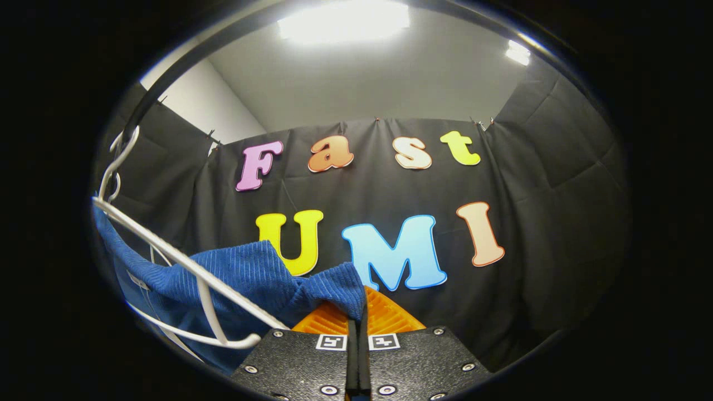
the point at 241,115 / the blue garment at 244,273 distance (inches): 109.6
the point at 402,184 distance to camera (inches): 27.6
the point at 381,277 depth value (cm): 53.8
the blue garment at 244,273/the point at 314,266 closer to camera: blue garment at 244,273
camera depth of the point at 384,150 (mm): 796
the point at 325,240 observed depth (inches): 24.7
